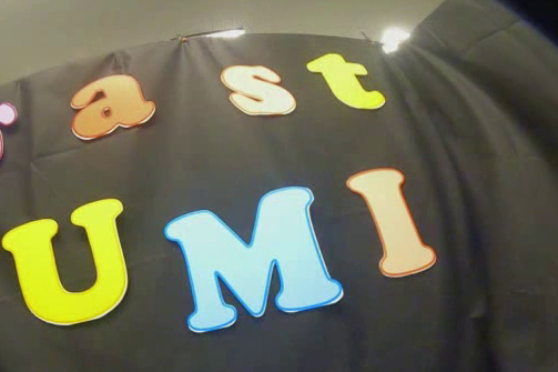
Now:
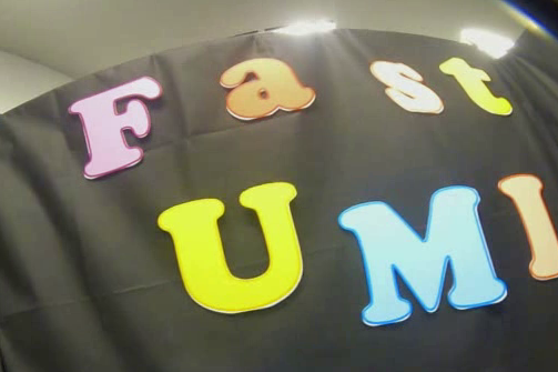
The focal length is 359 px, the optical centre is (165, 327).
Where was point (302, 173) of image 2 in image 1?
[133, 188]
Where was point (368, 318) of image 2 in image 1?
[194, 325]
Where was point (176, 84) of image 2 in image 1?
[32, 109]
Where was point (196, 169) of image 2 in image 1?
[38, 190]
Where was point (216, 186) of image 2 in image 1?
[54, 205]
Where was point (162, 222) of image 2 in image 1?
[5, 243]
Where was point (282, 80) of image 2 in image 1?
[127, 97]
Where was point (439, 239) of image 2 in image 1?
[266, 243]
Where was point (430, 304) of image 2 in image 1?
[257, 309]
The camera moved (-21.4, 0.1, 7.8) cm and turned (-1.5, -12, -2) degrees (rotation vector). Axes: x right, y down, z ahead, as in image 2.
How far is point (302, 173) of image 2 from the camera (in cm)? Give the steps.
Match in image 1: (133, 188)
Lens distortion: too large to triangulate
Depth by eye ≈ 69.8 cm
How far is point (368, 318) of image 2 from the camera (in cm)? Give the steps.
Match in image 1: (194, 325)
Lens distortion: too large to triangulate
Depth by eye ≈ 69.2 cm
